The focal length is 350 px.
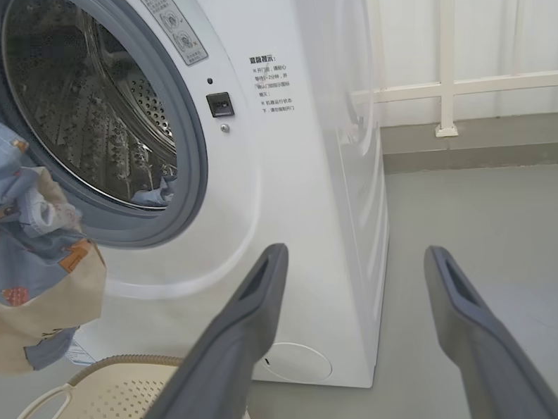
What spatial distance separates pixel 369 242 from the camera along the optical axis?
49.4 centimetres

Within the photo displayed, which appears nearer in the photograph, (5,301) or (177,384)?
(177,384)

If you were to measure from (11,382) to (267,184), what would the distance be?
73.5 cm

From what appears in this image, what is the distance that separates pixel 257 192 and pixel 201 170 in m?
0.07

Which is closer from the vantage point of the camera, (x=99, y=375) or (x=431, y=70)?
(x=99, y=375)

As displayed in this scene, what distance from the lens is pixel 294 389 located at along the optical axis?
552 mm

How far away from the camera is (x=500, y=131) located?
97.7cm

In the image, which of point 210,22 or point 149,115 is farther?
point 149,115

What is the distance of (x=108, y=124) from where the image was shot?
69.2cm

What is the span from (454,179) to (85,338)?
94.5 cm

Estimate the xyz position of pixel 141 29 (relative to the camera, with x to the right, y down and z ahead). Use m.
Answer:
(-0.116, -0.153, 0.311)

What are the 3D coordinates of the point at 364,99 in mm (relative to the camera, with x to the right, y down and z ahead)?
(118, -151, 457)

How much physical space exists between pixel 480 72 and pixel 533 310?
2.442ft

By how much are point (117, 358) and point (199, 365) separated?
54.6 centimetres

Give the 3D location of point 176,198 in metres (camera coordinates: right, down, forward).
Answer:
(-0.110, -0.012, 0.409)

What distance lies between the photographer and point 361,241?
43.0cm

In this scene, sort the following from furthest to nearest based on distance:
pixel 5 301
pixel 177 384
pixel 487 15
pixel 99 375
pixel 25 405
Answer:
pixel 487 15, pixel 25 405, pixel 99 375, pixel 5 301, pixel 177 384

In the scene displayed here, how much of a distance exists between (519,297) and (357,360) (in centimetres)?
34.7

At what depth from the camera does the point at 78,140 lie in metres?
0.61

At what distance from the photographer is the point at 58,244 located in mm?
326

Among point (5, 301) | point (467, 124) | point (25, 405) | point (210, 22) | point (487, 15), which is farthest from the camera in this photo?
point (467, 124)

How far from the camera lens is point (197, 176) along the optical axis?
15.11 inches

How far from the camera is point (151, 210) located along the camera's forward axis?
53.2 centimetres
